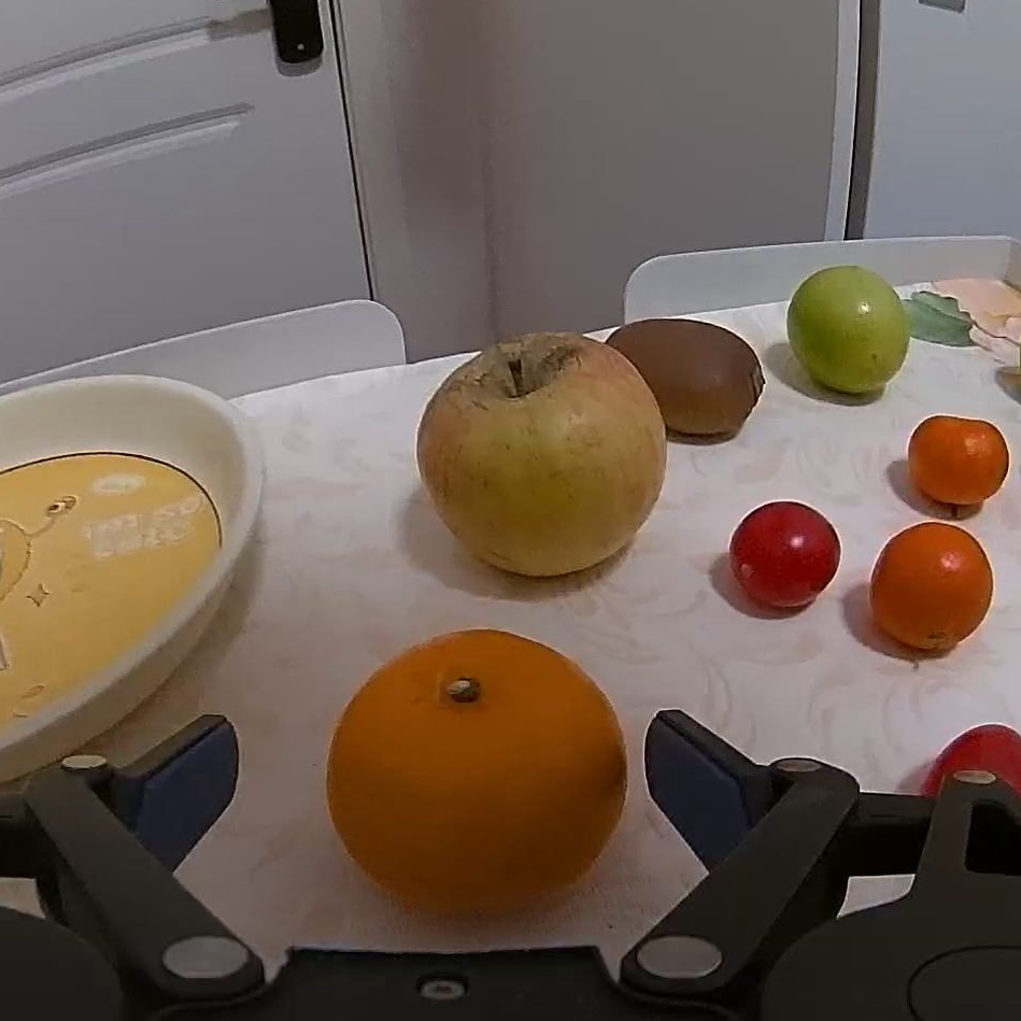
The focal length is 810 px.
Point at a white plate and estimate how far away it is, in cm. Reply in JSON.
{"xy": [2, 582], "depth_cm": 24.9}
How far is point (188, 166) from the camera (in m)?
1.010
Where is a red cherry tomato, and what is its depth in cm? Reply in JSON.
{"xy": [785, 553], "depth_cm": 21.0}
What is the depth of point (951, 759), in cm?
15.4
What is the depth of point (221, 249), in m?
1.100
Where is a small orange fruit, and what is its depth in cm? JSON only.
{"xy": [481, 757], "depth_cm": 14.0}
